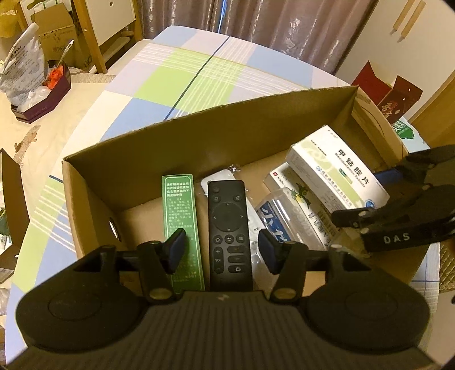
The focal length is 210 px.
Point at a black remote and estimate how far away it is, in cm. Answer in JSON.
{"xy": [231, 274], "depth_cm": 18.2}
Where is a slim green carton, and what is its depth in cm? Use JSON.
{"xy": [179, 208], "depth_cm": 19.0}
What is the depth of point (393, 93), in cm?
21.8
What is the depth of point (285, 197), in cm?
21.5
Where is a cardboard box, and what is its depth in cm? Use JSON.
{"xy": [113, 179], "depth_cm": 16.8}
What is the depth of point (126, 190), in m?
0.196
